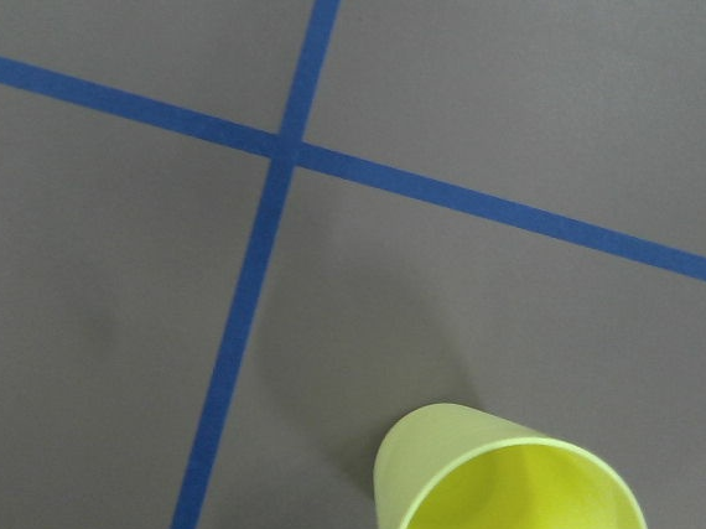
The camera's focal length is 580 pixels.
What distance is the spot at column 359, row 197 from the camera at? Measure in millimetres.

234

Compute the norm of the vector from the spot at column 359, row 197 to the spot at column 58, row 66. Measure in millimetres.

126

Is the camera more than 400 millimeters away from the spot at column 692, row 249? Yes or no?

No.

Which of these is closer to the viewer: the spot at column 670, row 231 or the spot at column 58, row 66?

spot at column 58, row 66

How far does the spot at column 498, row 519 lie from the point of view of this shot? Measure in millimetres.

226

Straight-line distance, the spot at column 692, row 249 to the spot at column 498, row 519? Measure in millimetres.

143

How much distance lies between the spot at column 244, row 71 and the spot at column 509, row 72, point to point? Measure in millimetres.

109

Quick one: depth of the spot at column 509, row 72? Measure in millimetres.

242

